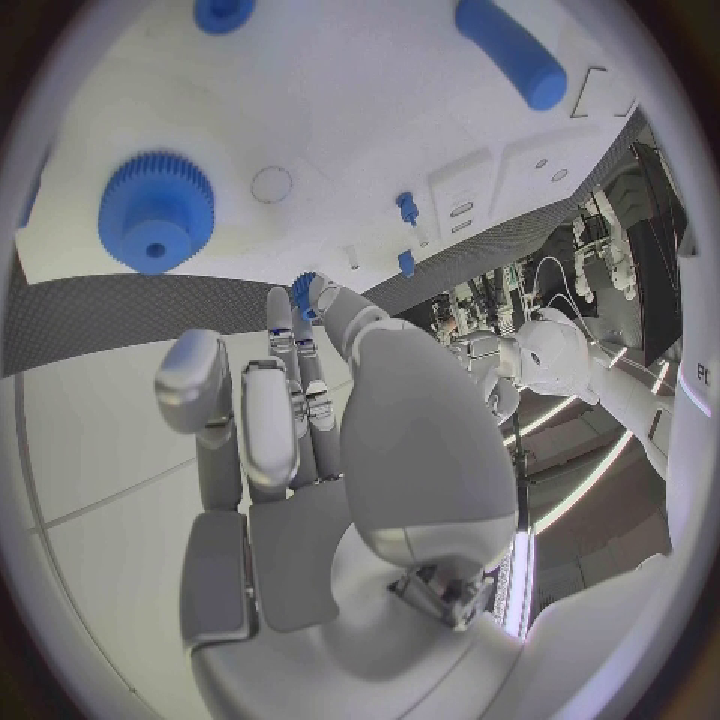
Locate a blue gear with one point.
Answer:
[156,210]

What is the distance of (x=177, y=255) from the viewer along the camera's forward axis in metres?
0.07

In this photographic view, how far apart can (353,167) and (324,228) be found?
5.4 centimetres

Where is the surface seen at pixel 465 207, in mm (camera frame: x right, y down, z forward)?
(109, -118, 157)

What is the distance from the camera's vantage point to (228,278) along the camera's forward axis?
158 millimetres

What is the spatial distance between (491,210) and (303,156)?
0.21 metres

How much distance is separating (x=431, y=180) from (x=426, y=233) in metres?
0.09

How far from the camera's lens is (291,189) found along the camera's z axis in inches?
3.93

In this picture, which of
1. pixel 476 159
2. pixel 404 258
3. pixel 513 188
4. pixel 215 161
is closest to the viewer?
pixel 215 161

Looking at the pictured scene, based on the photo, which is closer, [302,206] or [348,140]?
[348,140]

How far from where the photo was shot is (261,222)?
0.12m

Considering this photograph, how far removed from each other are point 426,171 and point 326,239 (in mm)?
92

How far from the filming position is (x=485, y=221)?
0.20 metres

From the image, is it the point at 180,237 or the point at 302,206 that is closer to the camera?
the point at 180,237

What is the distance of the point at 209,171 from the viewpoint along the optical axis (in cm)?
6.4

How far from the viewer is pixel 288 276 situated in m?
0.20

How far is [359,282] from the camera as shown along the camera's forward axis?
297 millimetres

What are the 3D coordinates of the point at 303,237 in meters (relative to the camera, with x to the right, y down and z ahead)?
(-0.039, -0.079, 0.149)
